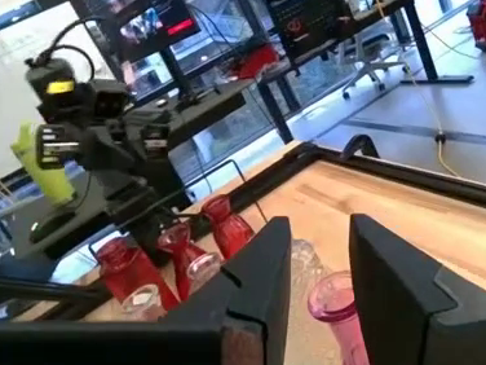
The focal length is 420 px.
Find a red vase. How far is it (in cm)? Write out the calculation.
Location: (129, 271)
Opposite edges: (114, 294), (152, 266)
Size in pixels = √((152 - 114)² + (294 - 266)²) = 47 px
Actual size ≈ 5.0 cm
Distance = focal length × actual size / size in pixels = 420 × 5.0 / 47 = 44.7 cm
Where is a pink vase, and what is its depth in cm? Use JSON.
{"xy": [332, 309], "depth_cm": 22.0}
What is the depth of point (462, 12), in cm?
453.2
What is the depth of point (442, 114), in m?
2.94
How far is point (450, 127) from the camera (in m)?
2.71
